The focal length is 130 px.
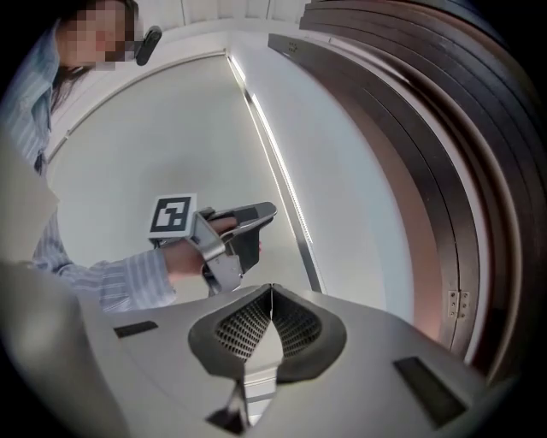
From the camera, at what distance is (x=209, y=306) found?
6.2cm

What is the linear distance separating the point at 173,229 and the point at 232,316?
13.7 cm

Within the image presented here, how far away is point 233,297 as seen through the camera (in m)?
0.076

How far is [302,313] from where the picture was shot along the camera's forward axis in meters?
0.064

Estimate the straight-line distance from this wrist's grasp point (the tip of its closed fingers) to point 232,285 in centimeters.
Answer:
8.0

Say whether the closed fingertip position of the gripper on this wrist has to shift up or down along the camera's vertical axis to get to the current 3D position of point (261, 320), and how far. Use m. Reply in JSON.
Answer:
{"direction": "down", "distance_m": 0.023}

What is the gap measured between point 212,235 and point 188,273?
7.3 centimetres

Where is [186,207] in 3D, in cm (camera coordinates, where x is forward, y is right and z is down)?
(15.6, -11.8, -1.6)

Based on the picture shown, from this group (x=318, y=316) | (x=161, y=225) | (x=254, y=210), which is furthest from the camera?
(x=254, y=210)

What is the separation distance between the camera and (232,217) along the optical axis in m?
0.188

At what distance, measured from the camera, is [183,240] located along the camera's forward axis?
15.6 centimetres

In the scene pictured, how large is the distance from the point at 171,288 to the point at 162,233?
79 millimetres

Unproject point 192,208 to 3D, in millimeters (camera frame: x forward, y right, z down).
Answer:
(157, -109, -15)

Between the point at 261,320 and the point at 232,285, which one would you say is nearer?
the point at 261,320

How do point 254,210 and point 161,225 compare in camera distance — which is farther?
point 254,210

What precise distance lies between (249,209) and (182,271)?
0.449ft

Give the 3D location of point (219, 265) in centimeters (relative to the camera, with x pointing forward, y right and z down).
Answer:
(15.7, -7.2, 6.1)

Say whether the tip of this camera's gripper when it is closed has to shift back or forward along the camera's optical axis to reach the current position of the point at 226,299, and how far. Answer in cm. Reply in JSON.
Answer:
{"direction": "back", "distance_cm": 3.5}

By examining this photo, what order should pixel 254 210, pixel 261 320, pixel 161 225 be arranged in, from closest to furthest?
pixel 261 320, pixel 161 225, pixel 254 210

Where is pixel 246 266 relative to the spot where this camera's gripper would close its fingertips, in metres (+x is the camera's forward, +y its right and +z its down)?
(0.103, -0.039, 0.027)

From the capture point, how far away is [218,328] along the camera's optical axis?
0.154 ft

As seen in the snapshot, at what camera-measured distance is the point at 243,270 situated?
20.2cm

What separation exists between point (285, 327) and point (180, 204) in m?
0.187

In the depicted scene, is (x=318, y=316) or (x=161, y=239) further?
(x=161, y=239)

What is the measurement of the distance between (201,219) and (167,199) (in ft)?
0.225

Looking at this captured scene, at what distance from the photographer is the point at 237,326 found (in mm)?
61

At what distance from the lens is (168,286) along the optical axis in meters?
0.136
